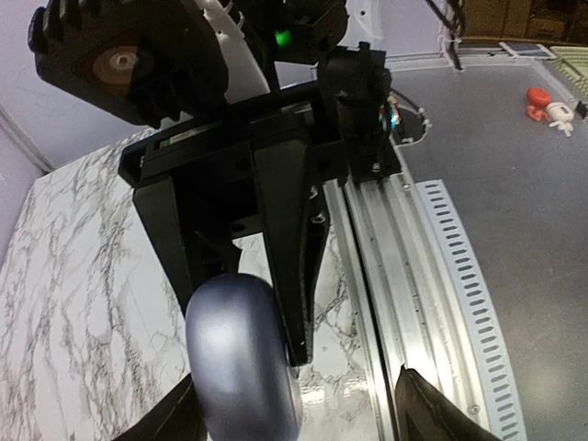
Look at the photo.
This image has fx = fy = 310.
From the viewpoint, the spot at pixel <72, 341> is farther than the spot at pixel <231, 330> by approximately 262 millimeters.
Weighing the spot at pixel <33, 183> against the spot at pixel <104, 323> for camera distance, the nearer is the spot at pixel <104, 323>.
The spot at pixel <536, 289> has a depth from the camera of 280 millimeters.
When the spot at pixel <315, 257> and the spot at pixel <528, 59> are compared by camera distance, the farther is the spot at pixel <528, 59>.
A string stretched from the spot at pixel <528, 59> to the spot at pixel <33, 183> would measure 1239 millimeters.
